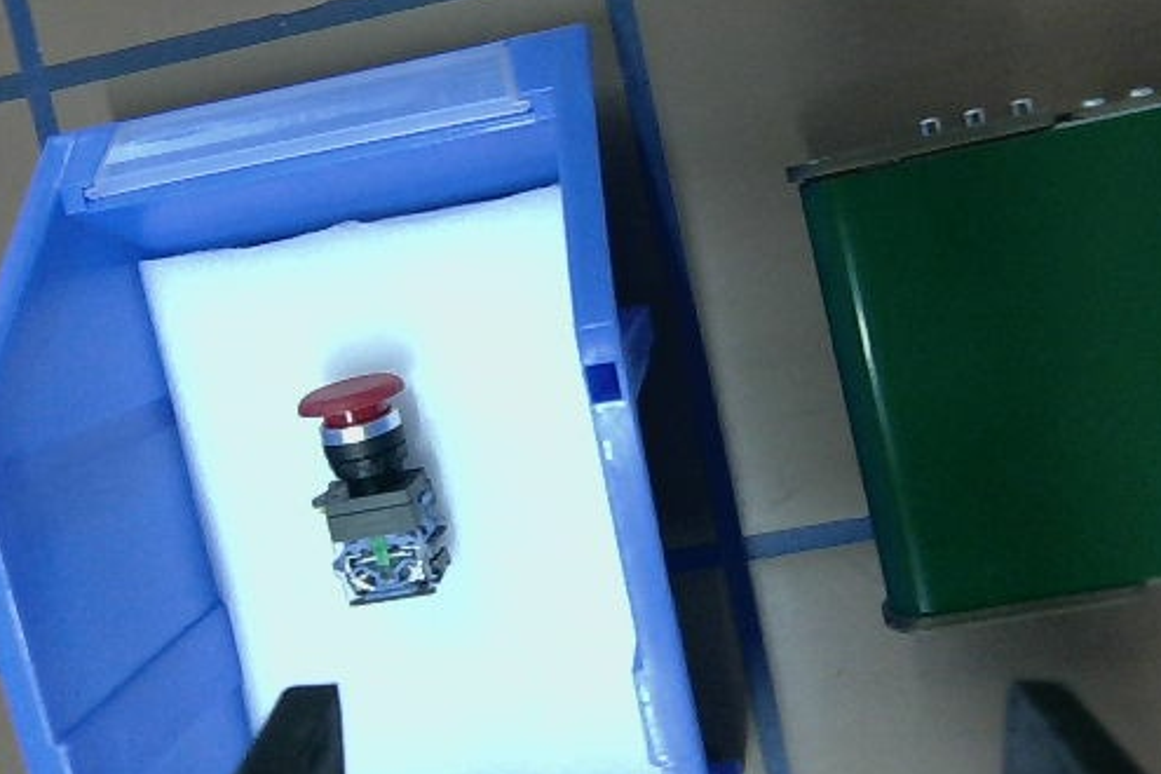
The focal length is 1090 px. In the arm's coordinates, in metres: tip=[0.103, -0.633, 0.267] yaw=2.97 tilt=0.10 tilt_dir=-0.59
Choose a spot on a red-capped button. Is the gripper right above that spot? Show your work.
Red-capped button: pixel (355, 402)
Going straight down, the gripper lands at: (701, 409)
Offset right in the picture ≈ -0.117 m
Offset up in the picture ≈ 0.014 m
Picture right, in the arm's axes = (cos(yaw), sin(yaw)) = (cos(2.97), sin(2.97)) = (-0.985, 0.171)
Picture up, in the arm's axes = (-sin(yaw), cos(yaw)) = (-0.171, -0.985)
Move = offset right × picture right + offset up × picture up = -0.117 × (-0.985, 0.171) + 0.014 × (-0.171, -0.985) = (0.113, -0.034) m
Goal = tip + move = (0.103, -0.633) + (0.113, -0.034) = (0.216, -0.667) m
Distance to move = √(0.113² + (-0.034)²) = 0.118 m
Lined up (within 0.02 m)? 0.118 ≥ 0.02, so no
